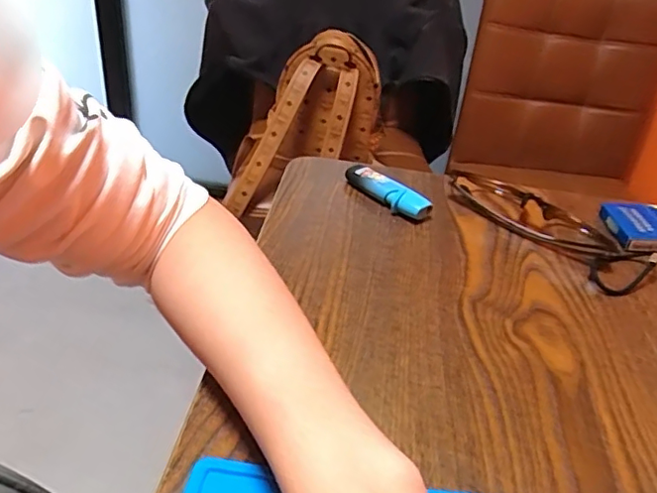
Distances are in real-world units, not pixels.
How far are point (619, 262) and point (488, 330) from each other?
0.15 m

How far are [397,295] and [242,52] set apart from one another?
3.452ft

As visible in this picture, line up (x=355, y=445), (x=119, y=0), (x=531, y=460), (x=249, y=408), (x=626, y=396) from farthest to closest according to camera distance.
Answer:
(x=119, y=0), (x=626, y=396), (x=531, y=460), (x=249, y=408), (x=355, y=445)

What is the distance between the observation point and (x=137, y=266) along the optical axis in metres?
0.32

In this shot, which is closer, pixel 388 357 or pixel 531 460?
pixel 531 460

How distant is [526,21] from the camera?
3.927 feet

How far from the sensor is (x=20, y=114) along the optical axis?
24.1 cm

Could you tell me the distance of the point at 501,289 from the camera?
0.38m

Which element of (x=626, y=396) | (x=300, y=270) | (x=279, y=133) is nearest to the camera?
(x=626, y=396)

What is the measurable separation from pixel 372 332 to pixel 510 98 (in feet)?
3.55

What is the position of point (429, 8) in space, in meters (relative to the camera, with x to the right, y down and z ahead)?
(0.219, -0.512, 1.228)

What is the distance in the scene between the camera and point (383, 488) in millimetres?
197

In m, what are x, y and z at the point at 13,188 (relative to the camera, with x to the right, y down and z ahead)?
(-0.133, -0.024, 0.250)

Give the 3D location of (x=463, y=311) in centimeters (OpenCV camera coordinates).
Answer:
(8.6, 4.1, 36.0)

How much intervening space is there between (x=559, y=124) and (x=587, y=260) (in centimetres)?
99.3

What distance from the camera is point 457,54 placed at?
1.26 m

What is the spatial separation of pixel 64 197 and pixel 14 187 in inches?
0.83

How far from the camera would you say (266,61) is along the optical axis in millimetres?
1276

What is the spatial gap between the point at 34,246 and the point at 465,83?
4.011ft

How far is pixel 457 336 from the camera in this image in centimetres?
33.9

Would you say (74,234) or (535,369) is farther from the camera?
(535,369)

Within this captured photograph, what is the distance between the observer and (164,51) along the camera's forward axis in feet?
5.65

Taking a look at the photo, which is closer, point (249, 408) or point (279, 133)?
point (249, 408)
